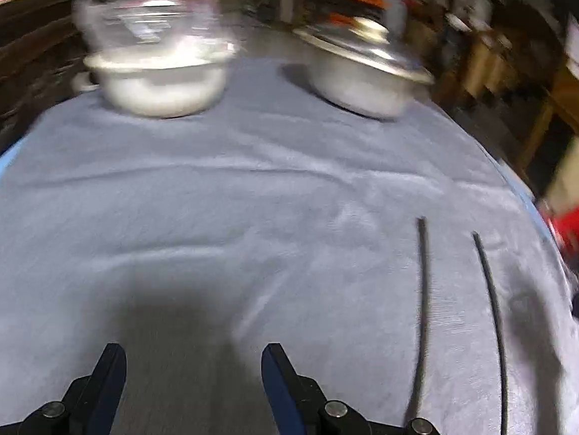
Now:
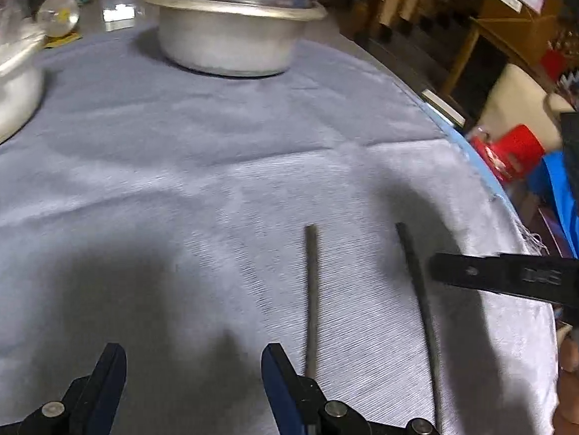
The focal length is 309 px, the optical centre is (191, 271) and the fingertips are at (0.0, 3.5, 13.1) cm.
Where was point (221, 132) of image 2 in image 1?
[361, 150]
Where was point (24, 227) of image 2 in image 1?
[226, 171]
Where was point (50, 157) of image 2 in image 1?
[237, 134]
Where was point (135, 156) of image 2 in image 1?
[305, 149]
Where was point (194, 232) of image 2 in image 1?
[350, 201]
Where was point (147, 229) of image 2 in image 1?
[321, 193]
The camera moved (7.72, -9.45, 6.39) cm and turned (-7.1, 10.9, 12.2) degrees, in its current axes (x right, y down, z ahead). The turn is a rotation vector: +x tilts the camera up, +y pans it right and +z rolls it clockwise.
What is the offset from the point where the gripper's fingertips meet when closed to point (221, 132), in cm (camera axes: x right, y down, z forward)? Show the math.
Match in image 1: (361, 150)
Lens distortion: too large to triangulate
Estimated depth: about 24.8 cm
Right of the camera: about 2.6 cm
Down from the camera: about -12.0 cm
Offset = (right, down, depth) - fingertips = (2.6, -12.0, 24.8) - (0.0, 3.5, 13.1) = (2.6, -15.5, 11.7) cm
Between the fingers? no
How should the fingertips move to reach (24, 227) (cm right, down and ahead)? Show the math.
Match in image 1: (226, 171)
Lens distortion: too large to triangulate
Estimated depth: about 20.0 cm
Right of the camera: about -12.1 cm
Down from the camera: about -3.2 cm
Offset = (right, down, depth) - fingertips = (-12.1, -3.2, 20.0) - (0.0, 3.5, 13.1) = (-12.1, -6.7, 6.9) cm
Between the fingers? no
